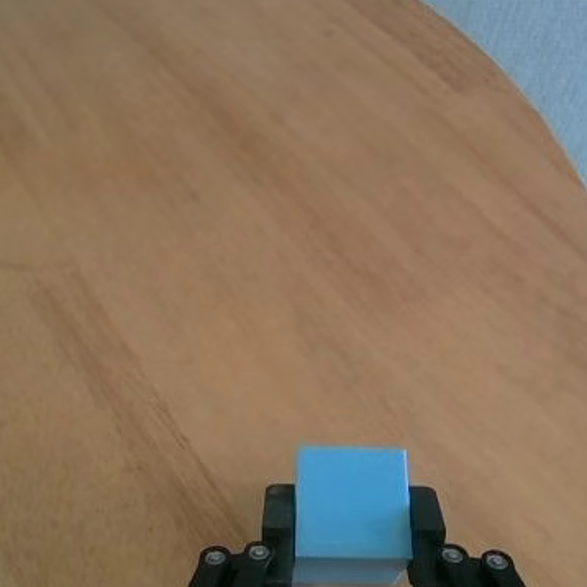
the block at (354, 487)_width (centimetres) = 2.8
